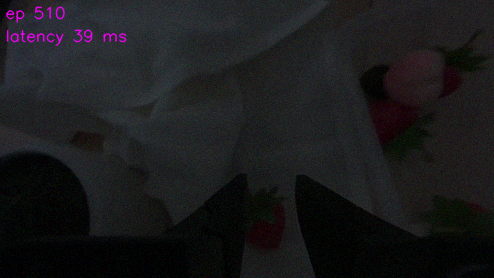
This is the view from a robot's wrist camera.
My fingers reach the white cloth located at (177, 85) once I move 0.054 m left, 0.035 m up and 0.060 m forward.
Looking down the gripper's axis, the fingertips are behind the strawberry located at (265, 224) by 0.034 m.
